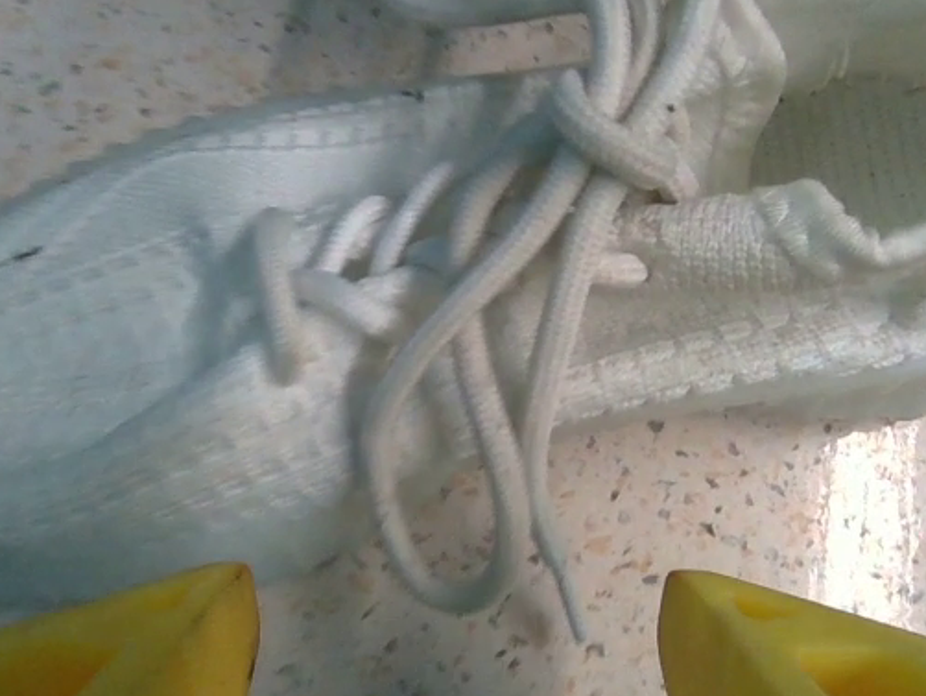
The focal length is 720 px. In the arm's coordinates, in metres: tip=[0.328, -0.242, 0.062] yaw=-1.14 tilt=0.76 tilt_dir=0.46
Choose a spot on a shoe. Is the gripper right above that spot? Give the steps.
Shoe: pixel (194, 355)
Spot straight below the gripper: (464, 593)
Error right in the image ~ -0.047 m
Error up in the image ~ 0.040 m
Image right, in the arm's axes = (cos(yaw), sin(yaw)) = (cos(-1.14), sin(-1.14)) = (0.418, -0.909)
Image up, in the arm's axes = (-sin(yaw), cos(yaw)) = (0.909, 0.418)
Move = error right * image right + error up * image up = -0.047 * (0.418, -0.909) + 0.040 * (0.909, 0.418) = (0.017, 0.059) m
Target = tip + move = (0.328, -0.242) + (0.017, 0.059) = (0.345, -0.183) m
Length of the move = sqrt(0.017**2 + 0.059**2) = 0.061 m
Lined up (within 0.02 m)? 0.061 >= 0.02, so no
